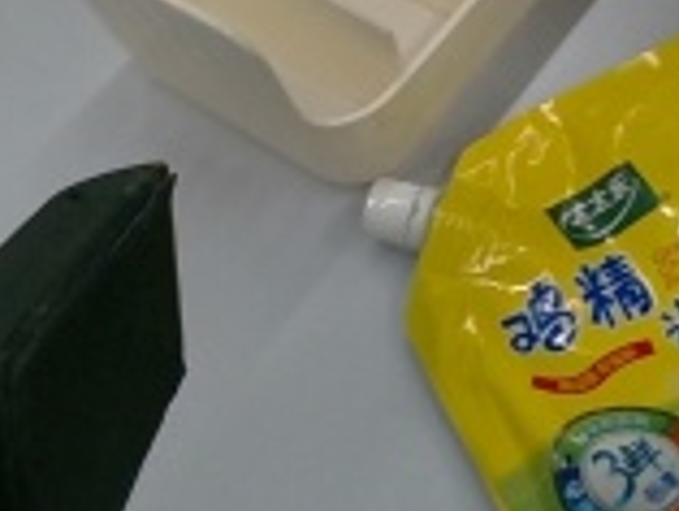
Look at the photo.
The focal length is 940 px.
In the comparison between the yellow spouted pouch at pixel 642,378 and point 15,465, the closer to the camera is point 15,465.
From where the picture was taken, the container at pixel 209,54 is about 28cm away.
The depth at point 482,45 is 31cm.
Point 434,149 appears at a camera distance of 32cm.
Of point 201,240 and point 469,487, the one farther from the camera is point 201,240.
A string stretched from the container at pixel 209,54 to the yellow spouted pouch at pixel 642,378 would measure 16cm.
